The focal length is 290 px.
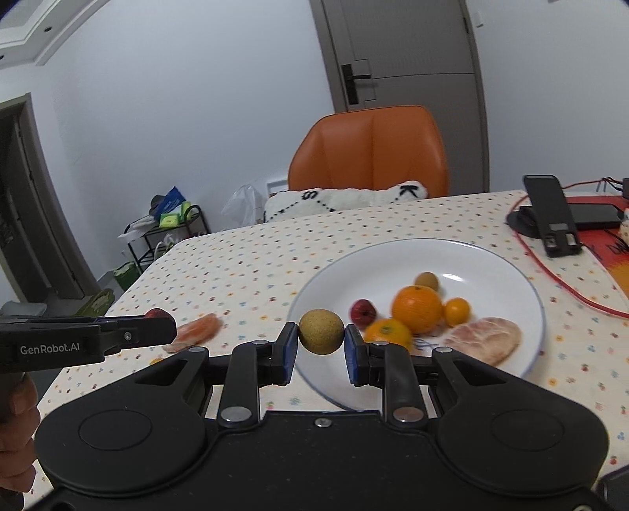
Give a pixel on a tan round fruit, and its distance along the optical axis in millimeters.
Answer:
[320, 330], 133 millimeters

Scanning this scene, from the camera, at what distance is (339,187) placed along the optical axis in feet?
2.823

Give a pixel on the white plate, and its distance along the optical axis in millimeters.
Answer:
[523, 283], 208 millimeters

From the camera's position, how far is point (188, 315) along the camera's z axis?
1.120 feet

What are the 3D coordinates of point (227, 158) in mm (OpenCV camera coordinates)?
(-612, -643, 1718)

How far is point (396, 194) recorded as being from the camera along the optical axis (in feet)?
2.253

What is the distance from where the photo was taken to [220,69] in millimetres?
1420

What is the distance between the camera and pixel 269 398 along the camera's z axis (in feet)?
0.711

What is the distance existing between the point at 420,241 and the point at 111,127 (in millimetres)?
2354

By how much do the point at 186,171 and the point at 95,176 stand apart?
3.179 ft

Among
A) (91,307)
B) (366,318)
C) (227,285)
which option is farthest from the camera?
(91,307)

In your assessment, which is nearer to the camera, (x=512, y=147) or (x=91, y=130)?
(x=512, y=147)

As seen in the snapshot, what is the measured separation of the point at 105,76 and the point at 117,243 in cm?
144.3

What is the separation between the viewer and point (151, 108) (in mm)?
1545

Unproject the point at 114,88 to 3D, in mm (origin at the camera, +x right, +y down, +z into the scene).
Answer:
(-1523, -1252, 1448)

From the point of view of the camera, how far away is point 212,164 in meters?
1.738

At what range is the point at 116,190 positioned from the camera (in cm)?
187.5

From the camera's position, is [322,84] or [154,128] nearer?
[322,84]

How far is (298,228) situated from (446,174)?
1.250 ft
